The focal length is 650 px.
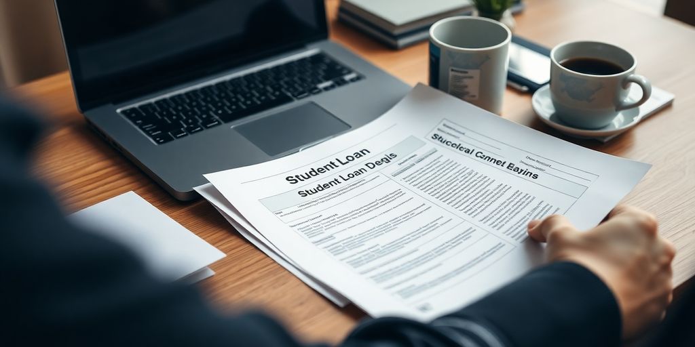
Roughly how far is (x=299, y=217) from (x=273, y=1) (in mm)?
451

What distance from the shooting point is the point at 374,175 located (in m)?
0.78

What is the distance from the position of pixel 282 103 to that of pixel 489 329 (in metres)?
0.52

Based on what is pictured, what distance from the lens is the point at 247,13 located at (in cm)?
101

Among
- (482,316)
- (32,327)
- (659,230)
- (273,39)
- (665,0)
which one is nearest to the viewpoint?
(32,327)

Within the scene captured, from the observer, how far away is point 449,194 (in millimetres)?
742

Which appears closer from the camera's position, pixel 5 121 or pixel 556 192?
pixel 5 121

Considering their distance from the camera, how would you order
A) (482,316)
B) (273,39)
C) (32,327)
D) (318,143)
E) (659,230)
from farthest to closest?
(273,39)
(318,143)
(659,230)
(482,316)
(32,327)

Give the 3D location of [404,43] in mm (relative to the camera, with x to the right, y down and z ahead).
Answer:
(99, -223, 1120)

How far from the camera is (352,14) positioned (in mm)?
1185

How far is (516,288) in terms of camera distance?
56 centimetres

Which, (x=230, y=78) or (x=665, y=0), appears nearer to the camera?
(x=230, y=78)

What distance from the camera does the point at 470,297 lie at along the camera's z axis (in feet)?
1.96

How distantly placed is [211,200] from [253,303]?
6.3 inches

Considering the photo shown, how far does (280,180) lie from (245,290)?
17 centimetres

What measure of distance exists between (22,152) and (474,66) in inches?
24.4

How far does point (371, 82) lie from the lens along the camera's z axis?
3.23 feet

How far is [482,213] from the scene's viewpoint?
71 centimetres

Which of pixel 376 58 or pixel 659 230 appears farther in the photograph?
pixel 376 58

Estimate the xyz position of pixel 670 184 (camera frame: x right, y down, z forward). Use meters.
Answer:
(0.38, 0.01, 0.77)

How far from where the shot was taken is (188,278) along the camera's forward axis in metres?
0.65

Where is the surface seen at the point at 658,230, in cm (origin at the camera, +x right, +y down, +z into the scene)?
(33, 6, 70)

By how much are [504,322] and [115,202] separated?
469mm
